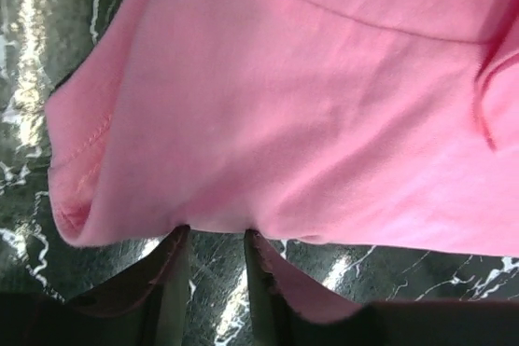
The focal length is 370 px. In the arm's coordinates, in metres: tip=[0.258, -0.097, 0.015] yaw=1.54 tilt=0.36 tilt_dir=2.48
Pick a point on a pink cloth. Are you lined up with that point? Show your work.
Pink cloth: at (316, 104)
Spot straight below the gripper: (214, 232)
Error right in the image ~ 0.036 m
Error up in the image ~ 0.054 m
Image right, in the arm's axes = (cos(yaw), sin(yaw)) = (cos(1.54), sin(1.54)) = (0.031, 1.000)
Image up, in the arm's axes = (-sin(yaw), cos(yaw)) = (-1.000, 0.031)
Move = error right * image right + error up * image up = 0.036 * (0.031, 1.000) + 0.054 * (-1.000, 0.031) = (-0.053, 0.038) m
New position = tip + move = (0.258, -0.097) + (-0.053, 0.038) = (0.205, -0.059) m
Length of the move = sqrt((-0.053)**2 + 0.038**2) = 0.065 m
Lined up (within 0.02 m)? 0.065 >= 0.02, so no
